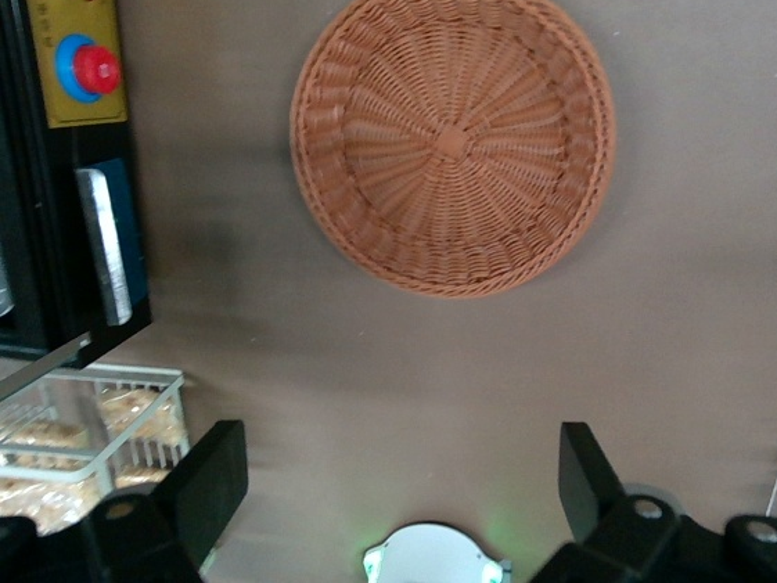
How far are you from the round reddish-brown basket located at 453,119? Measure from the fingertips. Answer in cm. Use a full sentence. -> The straight-line distance between the gripper tips and the round reddish-brown basket located at 453,119 is 40 cm.
